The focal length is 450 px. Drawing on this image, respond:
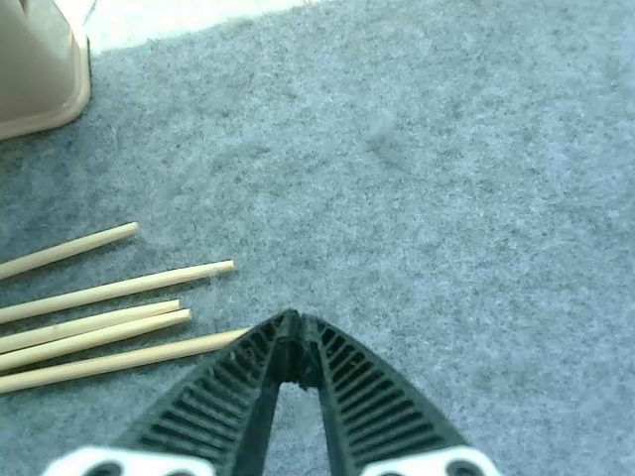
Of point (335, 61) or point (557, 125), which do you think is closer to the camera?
point (557, 125)

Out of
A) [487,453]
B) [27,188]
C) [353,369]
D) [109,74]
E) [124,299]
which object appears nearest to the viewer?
[353,369]

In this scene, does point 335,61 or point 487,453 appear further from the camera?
point 335,61

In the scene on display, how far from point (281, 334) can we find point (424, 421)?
4.4cm

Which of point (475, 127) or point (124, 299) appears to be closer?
point (124, 299)

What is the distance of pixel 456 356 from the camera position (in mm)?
160

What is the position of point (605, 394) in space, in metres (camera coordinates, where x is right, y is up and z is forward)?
(0.094, -0.053, 0.153)

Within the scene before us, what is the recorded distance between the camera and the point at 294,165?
19.7 cm

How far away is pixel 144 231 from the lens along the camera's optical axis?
186mm

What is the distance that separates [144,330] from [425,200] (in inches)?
4.75

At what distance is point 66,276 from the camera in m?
0.179

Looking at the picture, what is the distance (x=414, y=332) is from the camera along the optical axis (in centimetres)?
16.4

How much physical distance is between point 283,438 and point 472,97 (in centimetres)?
16.6

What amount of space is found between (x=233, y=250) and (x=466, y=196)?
0.099 meters

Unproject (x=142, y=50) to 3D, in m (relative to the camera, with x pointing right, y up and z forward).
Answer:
(-0.096, 0.097, 0.230)

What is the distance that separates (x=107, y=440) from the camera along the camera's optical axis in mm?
154

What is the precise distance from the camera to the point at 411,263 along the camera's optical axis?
0.577 ft

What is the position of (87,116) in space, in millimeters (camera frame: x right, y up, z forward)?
(-115, 58, 213)

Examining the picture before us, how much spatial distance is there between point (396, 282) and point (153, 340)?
0.308 ft

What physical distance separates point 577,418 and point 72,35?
0.913 ft

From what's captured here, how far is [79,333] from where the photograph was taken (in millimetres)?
165

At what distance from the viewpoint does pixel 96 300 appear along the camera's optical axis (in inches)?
6.79

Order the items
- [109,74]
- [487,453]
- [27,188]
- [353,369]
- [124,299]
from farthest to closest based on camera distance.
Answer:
[109,74], [27,188], [124,299], [487,453], [353,369]
